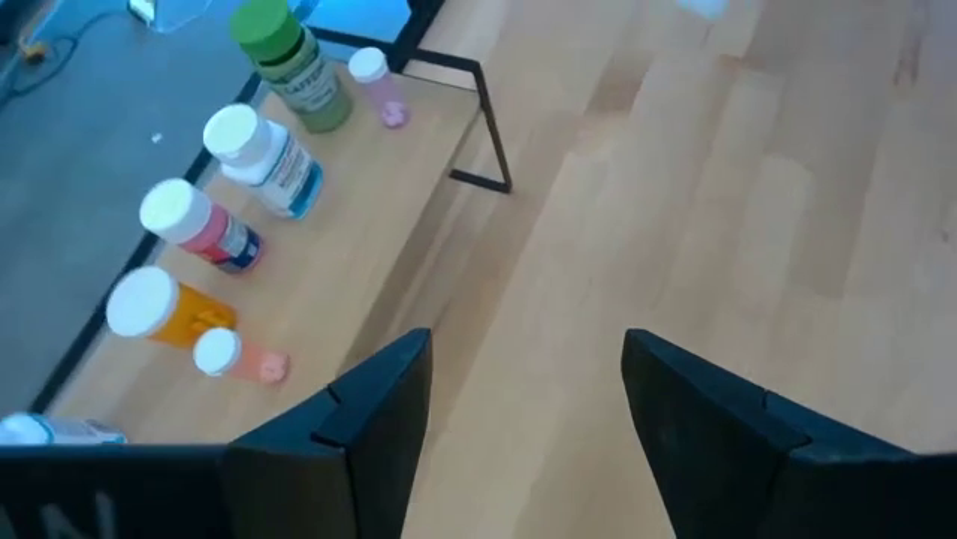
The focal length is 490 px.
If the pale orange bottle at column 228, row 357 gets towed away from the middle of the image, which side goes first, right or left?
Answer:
left
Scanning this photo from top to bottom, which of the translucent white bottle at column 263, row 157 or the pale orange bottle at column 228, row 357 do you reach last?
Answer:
the pale orange bottle
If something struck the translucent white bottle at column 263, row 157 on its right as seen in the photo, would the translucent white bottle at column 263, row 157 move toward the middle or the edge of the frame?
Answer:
the edge
